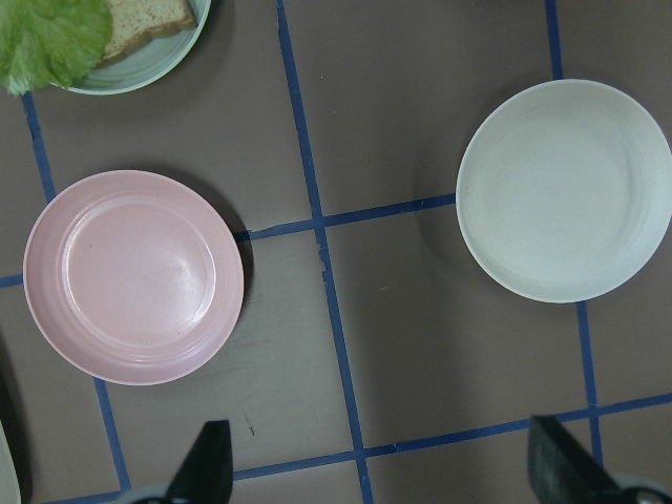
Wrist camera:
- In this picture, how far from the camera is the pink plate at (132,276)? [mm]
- 472 millimeters
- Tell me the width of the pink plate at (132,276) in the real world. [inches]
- 8.0 inches
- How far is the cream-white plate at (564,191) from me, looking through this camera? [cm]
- 46.3 centimeters
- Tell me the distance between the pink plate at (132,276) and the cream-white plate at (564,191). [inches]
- 16.6 inches
